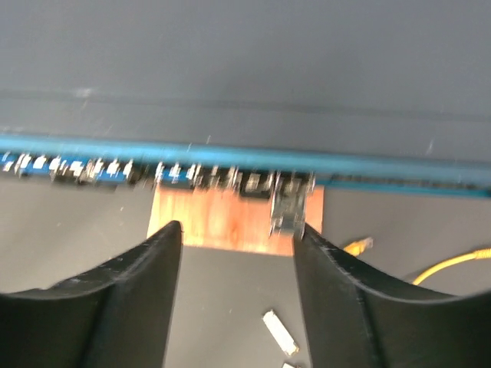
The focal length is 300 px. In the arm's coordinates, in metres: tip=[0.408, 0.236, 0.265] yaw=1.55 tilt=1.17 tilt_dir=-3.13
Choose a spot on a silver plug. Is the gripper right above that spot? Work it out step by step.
Silver plug: pixel (286, 208)
Going straight down, the gripper lands at: (251, 257)
Offset right in the image ≈ 0.021 m
Offset up in the image ≈ 0.002 m
Image right, in the arm's axes = (cos(yaw), sin(yaw)) = (cos(1.55), sin(1.55)) = (0.021, 1.000)
Image up, in the arm's axes = (-sin(yaw), cos(yaw)) = (-1.000, 0.021)
Move = offset right × image right + offset up × image up = 0.021 × (0.021, 1.000) + 0.002 × (-1.000, 0.021) = (-0.002, 0.021) m
Target = tip + move = (0.408, 0.236) + (-0.002, 0.021) = (0.406, 0.257) m
Length of the move = √((-0.002)² + 0.021²) = 0.021 m
Lined up (within 0.02 m)? 0.021 ≥ 0.02, so no
